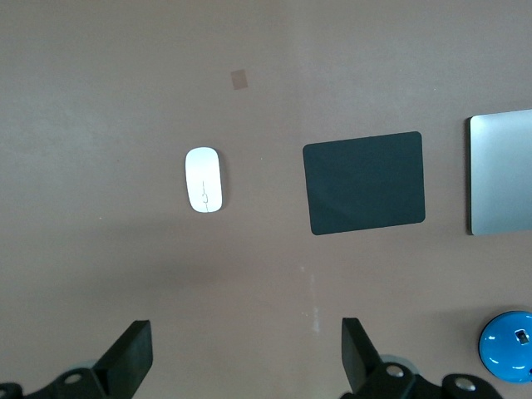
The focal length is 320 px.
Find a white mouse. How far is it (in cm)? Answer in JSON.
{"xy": [202, 162], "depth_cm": 55.0}
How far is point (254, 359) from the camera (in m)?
0.628
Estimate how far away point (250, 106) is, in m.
0.544
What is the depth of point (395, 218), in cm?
58.0
